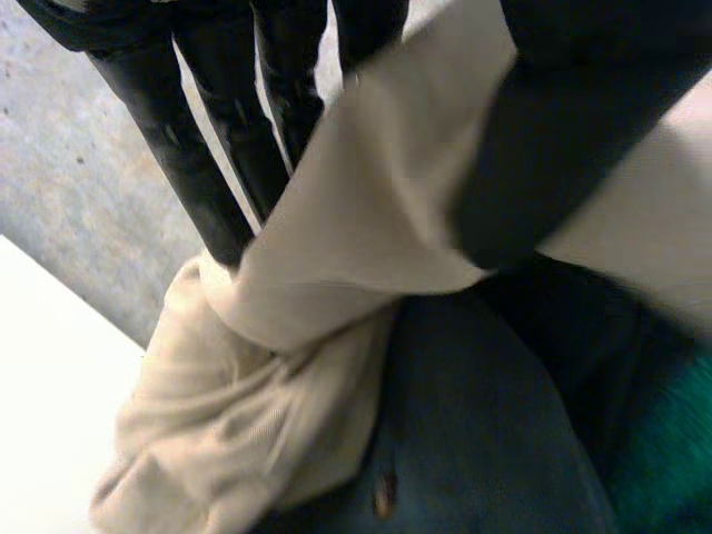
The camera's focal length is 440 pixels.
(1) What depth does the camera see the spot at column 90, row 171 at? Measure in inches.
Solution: Around 19.9 inches.
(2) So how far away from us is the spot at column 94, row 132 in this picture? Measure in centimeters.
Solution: Around 50.0 centimeters.
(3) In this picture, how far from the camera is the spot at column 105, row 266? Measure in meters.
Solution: Around 0.517 meters.
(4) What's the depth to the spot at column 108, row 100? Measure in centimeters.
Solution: Around 49.8 centimeters.
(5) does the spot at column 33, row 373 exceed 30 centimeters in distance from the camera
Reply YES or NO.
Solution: YES.
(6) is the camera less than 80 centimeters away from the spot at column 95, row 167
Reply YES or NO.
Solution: YES.
